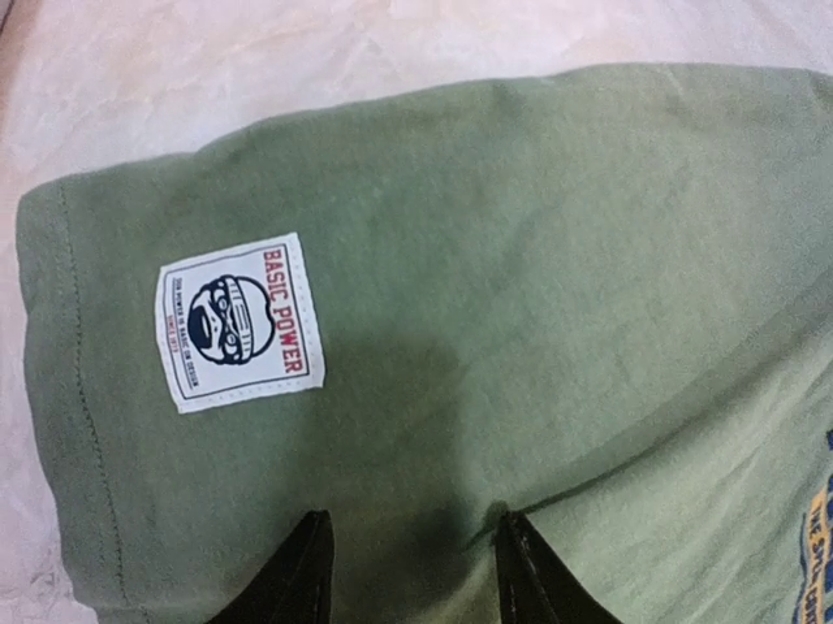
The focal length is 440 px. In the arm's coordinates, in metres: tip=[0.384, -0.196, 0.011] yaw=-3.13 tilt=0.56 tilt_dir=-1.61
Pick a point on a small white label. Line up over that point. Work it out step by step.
Small white label: pixel (238, 338)
Where the gripper would land: (413, 522)
Gap right in the image ~ -0.043 m
Gap up in the image ~ 0.046 m
Image right, in the arm's axes = (cos(yaw), sin(yaw)) = (cos(-3.13), sin(-3.13)) = (-1.000, -0.012)
Image up, in the arm's axes = (-sin(yaw), cos(yaw)) = (0.012, -1.000)
Move = gap right * image right + gap up * image up = -0.043 * (-1.000, -0.012) + 0.046 * (0.012, -1.000) = (0.044, -0.045) m
Goal = tip + move = (0.384, -0.196) + (0.044, -0.045) = (0.428, -0.241) m
Distance to move = sqrt(0.044**2 + (-0.045)**2) = 0.063 m
Already lined up (within 0.02 m)? 0.063 >= 0.02, so no
